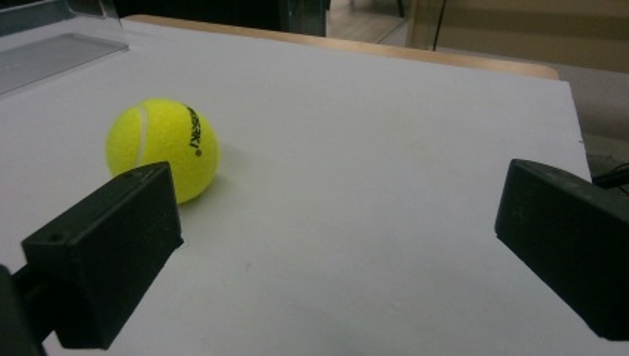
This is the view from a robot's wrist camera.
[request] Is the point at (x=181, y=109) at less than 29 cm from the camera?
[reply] yes
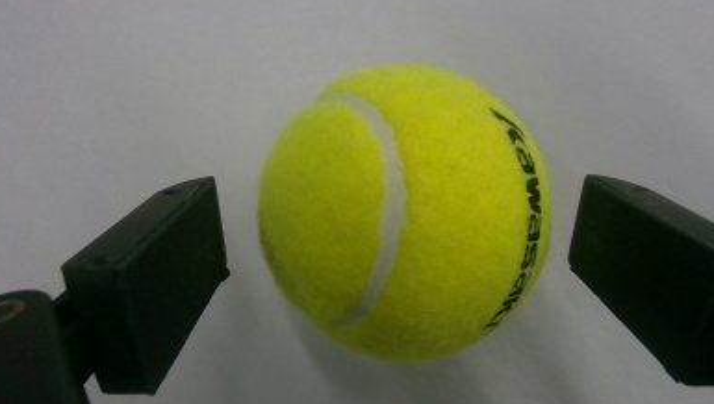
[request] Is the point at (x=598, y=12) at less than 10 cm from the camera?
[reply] no
